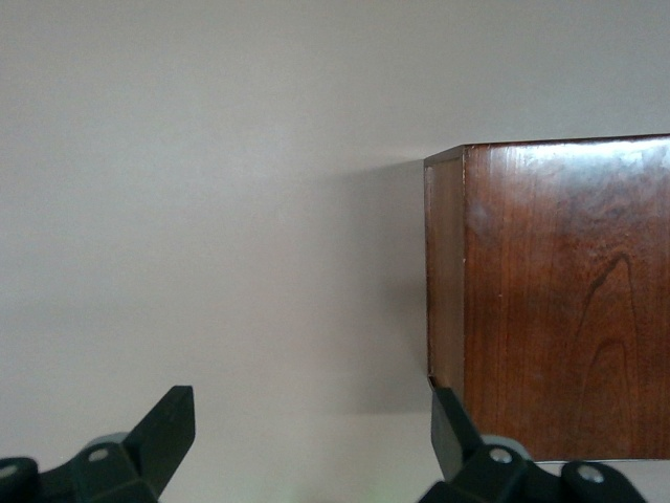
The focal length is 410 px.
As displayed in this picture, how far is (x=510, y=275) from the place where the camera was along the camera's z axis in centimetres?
40.7

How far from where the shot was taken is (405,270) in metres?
0.62

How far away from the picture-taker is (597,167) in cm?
38.7

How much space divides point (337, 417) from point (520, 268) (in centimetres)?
40.6

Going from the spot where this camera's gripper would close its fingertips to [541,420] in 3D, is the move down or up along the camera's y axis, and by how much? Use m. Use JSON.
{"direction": "down", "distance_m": 0.114}

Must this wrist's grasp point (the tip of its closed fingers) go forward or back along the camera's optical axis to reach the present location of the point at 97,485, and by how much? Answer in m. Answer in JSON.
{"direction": "back", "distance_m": 0.068}

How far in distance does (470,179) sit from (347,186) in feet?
0.80

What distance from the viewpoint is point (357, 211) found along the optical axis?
24.05 inches

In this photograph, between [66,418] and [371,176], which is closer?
[371,176]

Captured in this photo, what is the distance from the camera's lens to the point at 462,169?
398 mm

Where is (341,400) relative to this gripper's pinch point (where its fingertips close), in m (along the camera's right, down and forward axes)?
(0.016, 0.174, 0.496)

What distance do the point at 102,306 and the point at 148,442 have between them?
621mm

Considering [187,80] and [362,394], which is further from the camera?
[362,394]

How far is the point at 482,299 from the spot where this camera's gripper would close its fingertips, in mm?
293

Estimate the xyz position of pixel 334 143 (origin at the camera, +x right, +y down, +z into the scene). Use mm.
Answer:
(-6, -166, 596)

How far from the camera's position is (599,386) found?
1.386 ft

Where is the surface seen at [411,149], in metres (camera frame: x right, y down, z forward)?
(0.108, -0.156, 0.594)

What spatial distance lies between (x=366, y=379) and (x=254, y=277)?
0.797 ft

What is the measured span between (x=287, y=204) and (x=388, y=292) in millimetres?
206

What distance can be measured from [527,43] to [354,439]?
2.157 feet

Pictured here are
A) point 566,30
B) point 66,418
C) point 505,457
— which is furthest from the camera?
point 66,418

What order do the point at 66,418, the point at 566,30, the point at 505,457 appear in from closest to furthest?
the point at 505,457, the point at 566,30, the point at 66,418

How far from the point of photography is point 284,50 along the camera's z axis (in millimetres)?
577

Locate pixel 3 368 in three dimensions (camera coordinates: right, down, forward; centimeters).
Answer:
(-55.3, 18.6, 66.6)

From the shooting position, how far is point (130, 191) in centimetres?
61.6

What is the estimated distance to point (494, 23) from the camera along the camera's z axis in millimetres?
563
